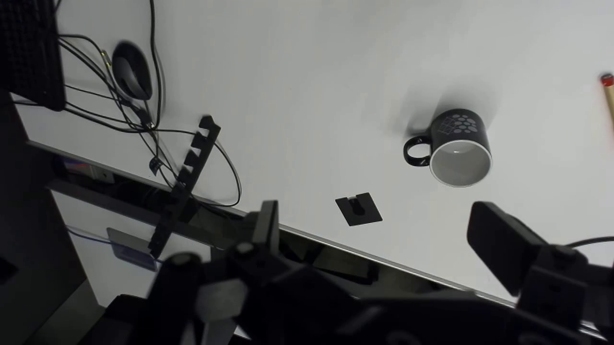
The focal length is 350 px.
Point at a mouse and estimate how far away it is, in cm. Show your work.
Position in the image: (131, 71)
Edge pixels: (114, 77), (148, 66)
Apparent size = √((148 − 114)² + (77 − 66)²) = 36 px
Real size ≈ 6.8 cm
Depth = focal length × real size / apparent size = 350 × 6.8 / 36 = 66.1 cm
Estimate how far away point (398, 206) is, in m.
0.714
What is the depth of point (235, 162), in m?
0.786
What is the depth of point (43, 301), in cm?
130.5
